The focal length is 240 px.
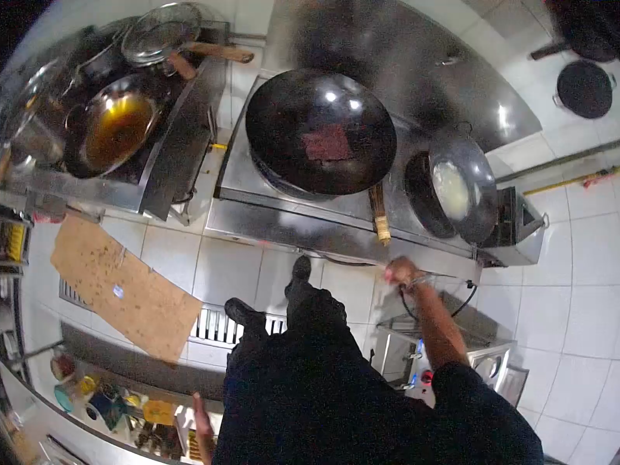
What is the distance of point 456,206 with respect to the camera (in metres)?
0.927

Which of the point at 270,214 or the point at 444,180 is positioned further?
the point at 444,180

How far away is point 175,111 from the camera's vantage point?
608 millimetres

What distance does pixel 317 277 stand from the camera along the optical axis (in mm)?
1552

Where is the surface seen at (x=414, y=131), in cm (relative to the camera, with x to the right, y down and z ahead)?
(46.7, -46.8, 93.7)

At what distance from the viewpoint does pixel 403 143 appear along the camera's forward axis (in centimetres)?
92.6

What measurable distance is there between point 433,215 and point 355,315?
1.007 metres

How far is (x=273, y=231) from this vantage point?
756mm

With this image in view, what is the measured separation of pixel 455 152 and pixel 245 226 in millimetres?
995

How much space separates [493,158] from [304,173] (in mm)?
1164

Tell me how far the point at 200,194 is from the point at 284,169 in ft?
3.280

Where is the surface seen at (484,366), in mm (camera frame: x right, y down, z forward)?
(872, 647, 800)

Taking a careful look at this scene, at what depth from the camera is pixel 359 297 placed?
1.657 m

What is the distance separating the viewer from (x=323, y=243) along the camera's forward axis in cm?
79.6

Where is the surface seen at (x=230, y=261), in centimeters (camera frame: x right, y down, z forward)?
(-50.9, 17.7, 145.5)

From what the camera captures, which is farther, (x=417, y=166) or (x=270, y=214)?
(x=417, y=166)

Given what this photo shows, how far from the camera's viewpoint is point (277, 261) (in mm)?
1483

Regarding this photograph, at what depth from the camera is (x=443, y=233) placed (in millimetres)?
943

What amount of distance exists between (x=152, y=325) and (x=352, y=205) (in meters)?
1.504

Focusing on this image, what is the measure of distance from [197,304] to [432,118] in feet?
5.757
